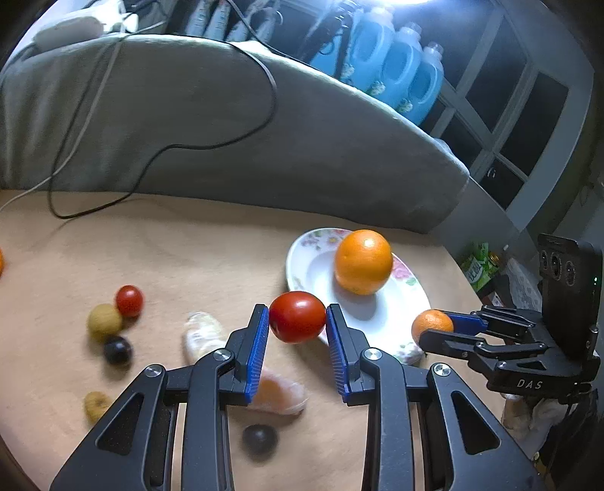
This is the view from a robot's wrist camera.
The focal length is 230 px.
Given 6.5 cm, is the yellowish fruit located at (105, 322) nearer the camera than that? Reply YES or NO. NO
Of the red tomato located at (297, 316) and the plate located at (302, 261), which has the smaller depth? the red tomato
Which is further into the scene, point (441, 281) or point (296, 162)? point (441, 281)
Where along the depth axis is point (403, 254), counting from the camera? Roughly is fine. 36 cm
Which one's nearer, point (176, 97) or point (478, 351)? point (478, 351)
Using depth, how far is point (463, 198) from the plate located at (302, 261)? Roughly is fine. 45 cm
What distance is point (463, 198) from the camera at? Roughly is fine. 43 cm
